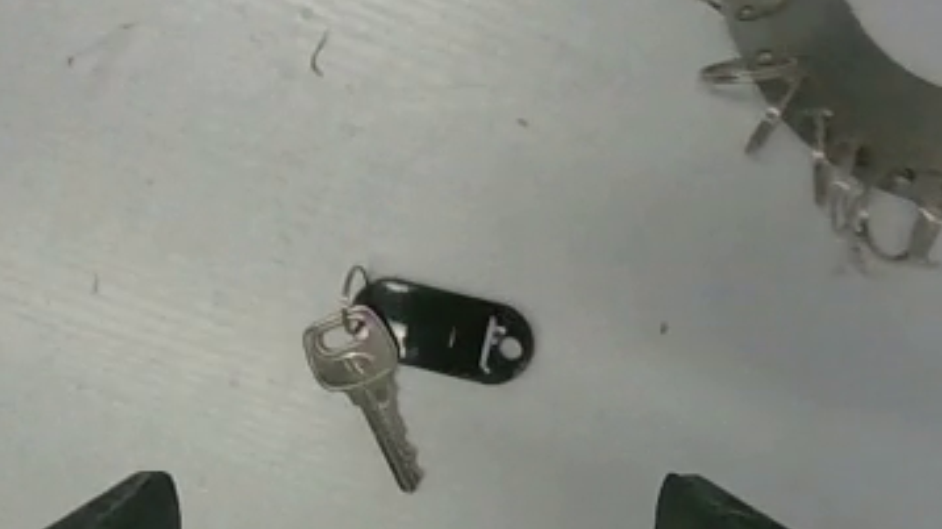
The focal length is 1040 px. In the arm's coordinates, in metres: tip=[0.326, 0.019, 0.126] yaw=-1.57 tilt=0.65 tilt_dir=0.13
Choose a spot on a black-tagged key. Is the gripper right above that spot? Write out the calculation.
Black-tagged key: pixel (477, 340)
Going straight down, the gripper lands at: (469, 332)
Offset right in the picture: about 0.002 m
Offset up in the picture: about -0.002 m
Picture right, in the arm's axes = (cos(yaw), sin(yaw)) = (cos(-1.57), sin(-1.57)) = (0.001, -1.000)
Picture up, in the arm's axes = (-sin(yaw), cos(yaw)) = (1.000, 0.001)
Move = offset right * picture right + offset up * picture up = 0.002 * (0.001, -1.000) + (-0.002) * (1.000, 0.001) = (-0.002, -0.002) m
Goal = tip + move = (0.326, 0.019) + (-0.002, -0.002) = (0.324, 0.017) m
Length of the move = sqrt((-0.002)^2 + (-0.002)^2) = 0.003 m
Lined up (within 0.02 m)? 0.003 < 0.02, so yes
